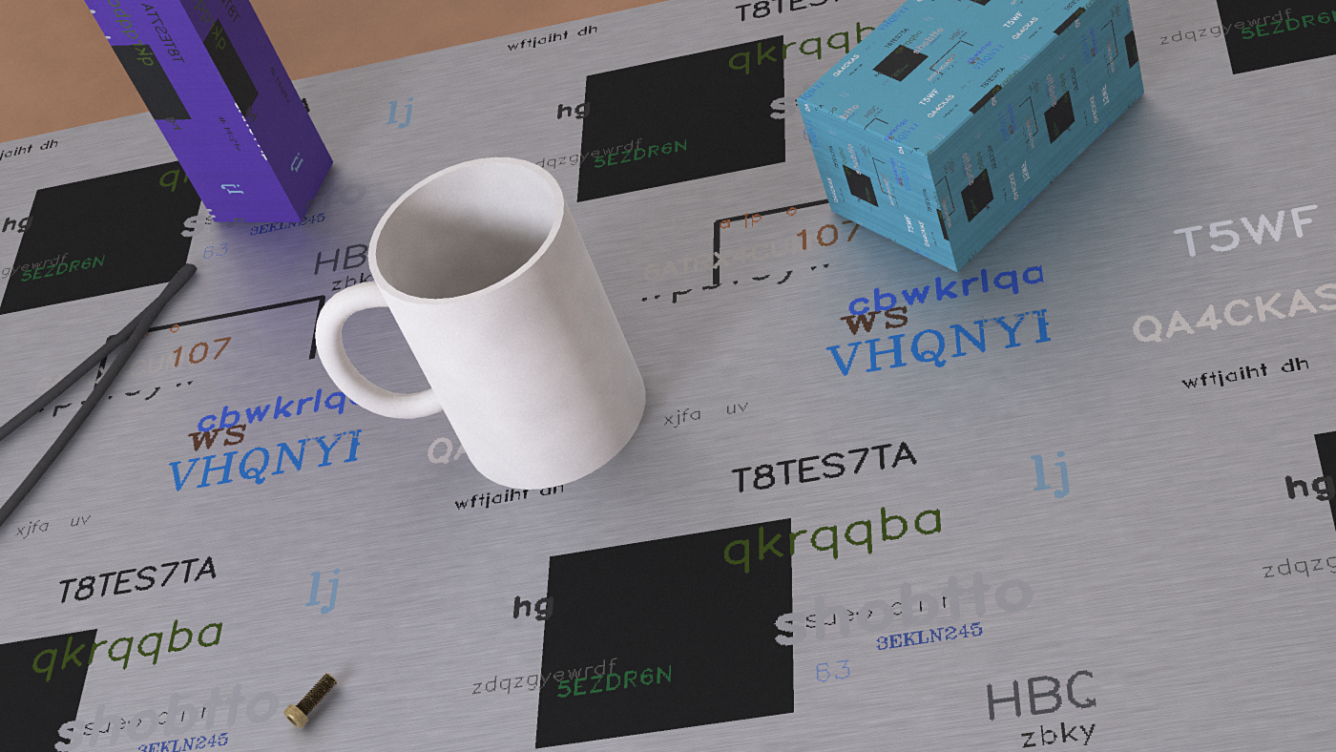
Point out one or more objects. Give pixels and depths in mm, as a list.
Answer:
- mug (506,343): 826 mm
- box (967,114): 864 mm

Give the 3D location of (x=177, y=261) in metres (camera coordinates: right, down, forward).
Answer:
(-0.227, -0.053, 1.045)

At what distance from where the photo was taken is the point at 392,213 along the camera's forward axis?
0.854 m

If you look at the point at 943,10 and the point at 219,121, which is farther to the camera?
the point at 219,121

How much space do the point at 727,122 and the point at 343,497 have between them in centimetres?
24.2

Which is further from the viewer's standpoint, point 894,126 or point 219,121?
point 219,121

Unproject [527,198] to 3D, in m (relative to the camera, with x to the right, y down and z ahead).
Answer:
(-0.054, -0.068, 0.866)

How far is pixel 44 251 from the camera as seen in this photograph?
1079 millimetres

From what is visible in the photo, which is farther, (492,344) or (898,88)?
(898,88)

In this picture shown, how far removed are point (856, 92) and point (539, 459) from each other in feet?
0.625

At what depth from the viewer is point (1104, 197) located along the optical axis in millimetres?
905

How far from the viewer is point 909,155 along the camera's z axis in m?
0.863

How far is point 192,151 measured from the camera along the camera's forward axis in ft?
3.346

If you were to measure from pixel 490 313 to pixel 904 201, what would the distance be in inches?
7.12

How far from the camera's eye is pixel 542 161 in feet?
3.344

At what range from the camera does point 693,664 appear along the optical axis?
807 mm

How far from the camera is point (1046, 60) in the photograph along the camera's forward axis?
2.894ft
